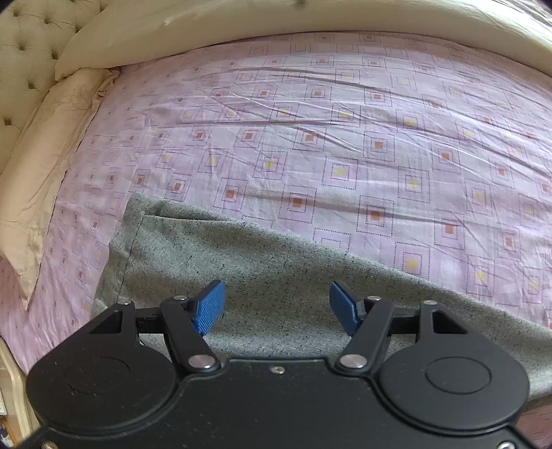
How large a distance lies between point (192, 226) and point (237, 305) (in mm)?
99

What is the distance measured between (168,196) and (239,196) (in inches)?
4.19

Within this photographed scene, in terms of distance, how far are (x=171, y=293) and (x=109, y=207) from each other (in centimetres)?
21.3

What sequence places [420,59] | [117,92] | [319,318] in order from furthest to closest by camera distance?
[117,92]
[420,59]
[319,318]

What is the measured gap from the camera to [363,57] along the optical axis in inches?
12.85

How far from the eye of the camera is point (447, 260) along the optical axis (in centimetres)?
21.1

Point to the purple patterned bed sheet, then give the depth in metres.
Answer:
(344, 138), 0.283 metres

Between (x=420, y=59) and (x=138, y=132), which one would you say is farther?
(x=138, y=132)

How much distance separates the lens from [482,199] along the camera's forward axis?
8.55 inches

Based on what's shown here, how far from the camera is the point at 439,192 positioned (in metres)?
0.234

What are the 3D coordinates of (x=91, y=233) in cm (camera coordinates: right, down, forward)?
(-30.8, 1.4, 34.5)

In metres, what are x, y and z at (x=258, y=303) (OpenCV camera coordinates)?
(-0.018, 0.073, 0.234)

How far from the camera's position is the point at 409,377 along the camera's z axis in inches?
1.96

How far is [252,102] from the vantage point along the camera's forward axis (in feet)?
1.127

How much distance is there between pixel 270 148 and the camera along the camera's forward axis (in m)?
0.305

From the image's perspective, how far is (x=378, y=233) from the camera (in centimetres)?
23.9

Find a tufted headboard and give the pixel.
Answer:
(28, 44)

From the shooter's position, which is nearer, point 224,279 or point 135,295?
point 224,279

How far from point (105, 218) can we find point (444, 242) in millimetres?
461
